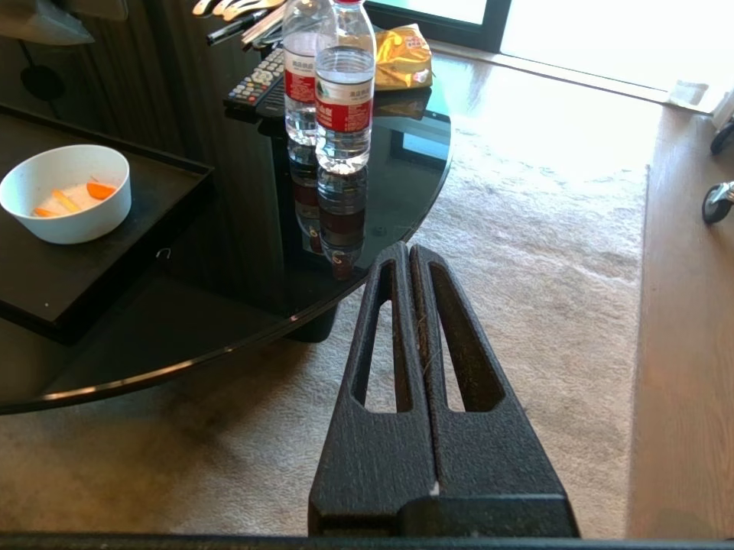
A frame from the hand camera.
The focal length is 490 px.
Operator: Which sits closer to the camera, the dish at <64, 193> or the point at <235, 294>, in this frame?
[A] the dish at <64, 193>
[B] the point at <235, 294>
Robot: B
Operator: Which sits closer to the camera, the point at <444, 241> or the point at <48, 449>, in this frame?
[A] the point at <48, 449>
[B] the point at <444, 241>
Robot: A
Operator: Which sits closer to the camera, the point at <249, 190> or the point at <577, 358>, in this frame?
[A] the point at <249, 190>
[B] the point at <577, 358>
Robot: A
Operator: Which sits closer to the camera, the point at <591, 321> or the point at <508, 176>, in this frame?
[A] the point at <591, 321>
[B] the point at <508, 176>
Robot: A
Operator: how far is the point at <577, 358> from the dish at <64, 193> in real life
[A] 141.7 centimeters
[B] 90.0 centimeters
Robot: B
